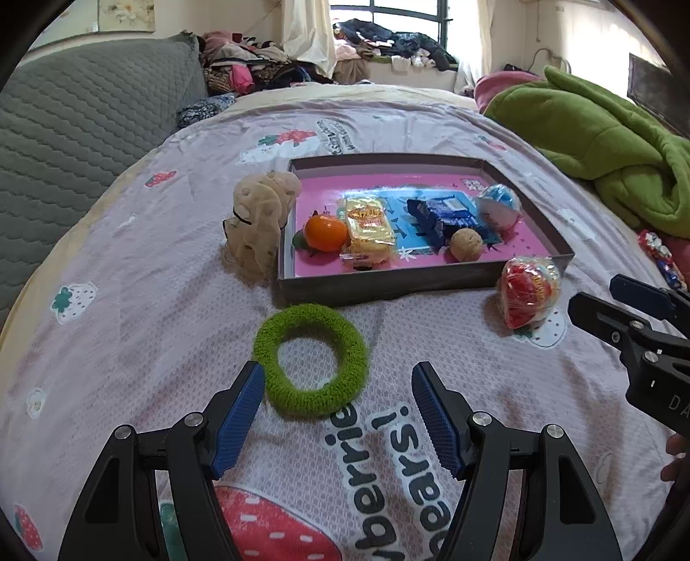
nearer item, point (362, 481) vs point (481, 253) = Point (362, 481)
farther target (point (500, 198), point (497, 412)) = Point (500, 198)
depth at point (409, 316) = 195 millimetres
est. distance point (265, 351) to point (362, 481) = 98 millimetres
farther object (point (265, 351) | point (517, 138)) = Point (517, 138)
